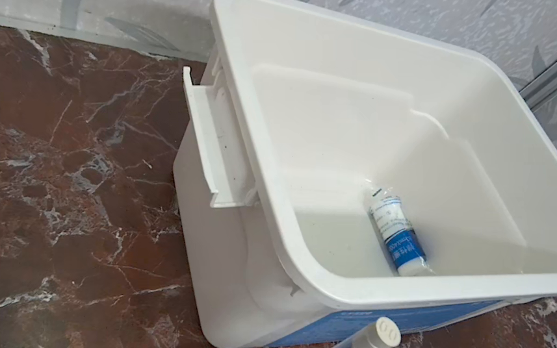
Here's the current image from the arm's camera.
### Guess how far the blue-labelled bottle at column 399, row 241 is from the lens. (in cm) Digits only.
51.6

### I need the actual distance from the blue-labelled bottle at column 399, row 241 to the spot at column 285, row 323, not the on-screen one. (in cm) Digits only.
25.6

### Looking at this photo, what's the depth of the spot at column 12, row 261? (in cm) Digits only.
30.2

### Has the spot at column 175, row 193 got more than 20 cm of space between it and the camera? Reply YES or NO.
YES

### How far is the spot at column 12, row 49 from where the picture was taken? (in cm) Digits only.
41.4

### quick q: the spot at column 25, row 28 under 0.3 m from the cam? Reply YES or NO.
NO

